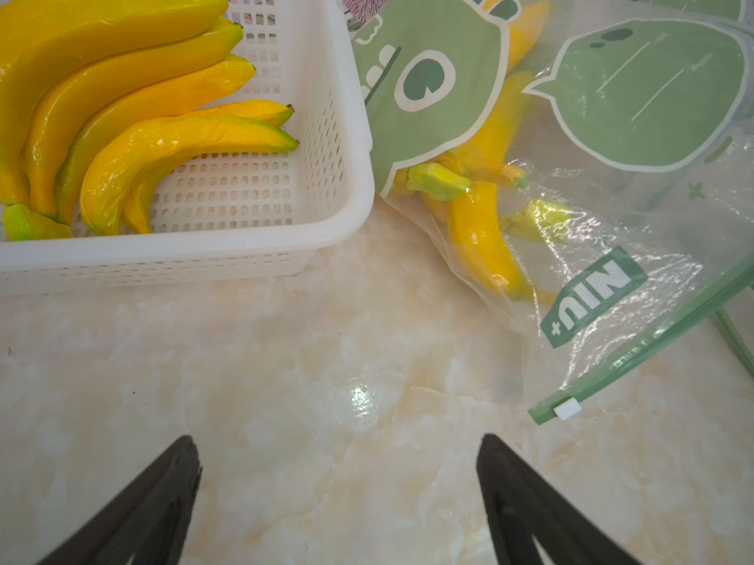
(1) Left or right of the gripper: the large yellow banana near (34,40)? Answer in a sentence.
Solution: To center on the large yellow banana near (34,40), the arm must translate left.
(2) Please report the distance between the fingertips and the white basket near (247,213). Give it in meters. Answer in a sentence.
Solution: The distance from the fingertips to the white basket near (247,213) is 0.227 m.
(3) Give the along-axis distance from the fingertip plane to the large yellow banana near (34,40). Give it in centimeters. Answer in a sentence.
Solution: Looking down the gripper's axis, the fingertips are behind the large yellow banana near (34,40) by 16.4 cm.
